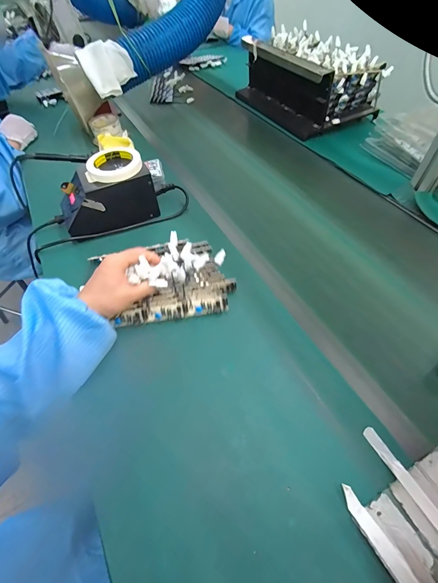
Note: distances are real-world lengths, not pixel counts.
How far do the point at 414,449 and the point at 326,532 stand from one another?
14.6cm

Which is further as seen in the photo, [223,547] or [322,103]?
[322,103]

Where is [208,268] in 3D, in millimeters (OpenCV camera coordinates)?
(-19, -40, 492)

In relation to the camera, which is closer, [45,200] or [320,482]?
[320,482]

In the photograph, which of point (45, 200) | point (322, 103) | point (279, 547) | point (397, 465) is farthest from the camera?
point (45, 200)

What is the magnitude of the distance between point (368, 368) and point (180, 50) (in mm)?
1050

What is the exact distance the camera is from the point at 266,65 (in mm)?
940

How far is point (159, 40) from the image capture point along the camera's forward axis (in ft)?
2.805

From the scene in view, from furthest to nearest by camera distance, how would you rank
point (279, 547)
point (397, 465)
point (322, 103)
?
point (322, 103) → point (397, 465) → point (279, 547)

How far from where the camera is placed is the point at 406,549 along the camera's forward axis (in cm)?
28.9

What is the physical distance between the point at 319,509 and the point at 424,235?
54.6 centimetres

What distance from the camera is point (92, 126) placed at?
0.835 metres

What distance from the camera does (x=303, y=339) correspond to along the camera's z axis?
0.436m

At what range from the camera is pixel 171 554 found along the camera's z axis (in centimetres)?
31.9

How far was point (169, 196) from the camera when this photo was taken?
2.092 feet

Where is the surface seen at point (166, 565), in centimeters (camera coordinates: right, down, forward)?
(-5.8, 29.9, 31.4)

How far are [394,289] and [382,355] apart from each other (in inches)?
5.55

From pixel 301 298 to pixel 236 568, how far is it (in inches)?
13.92

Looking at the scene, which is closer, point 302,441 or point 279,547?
point 279,547

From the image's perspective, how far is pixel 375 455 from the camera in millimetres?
344

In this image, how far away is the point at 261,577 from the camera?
0.290 m

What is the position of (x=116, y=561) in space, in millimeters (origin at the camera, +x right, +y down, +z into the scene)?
(-114, 298, 317)

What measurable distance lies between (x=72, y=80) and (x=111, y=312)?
2.608 feet
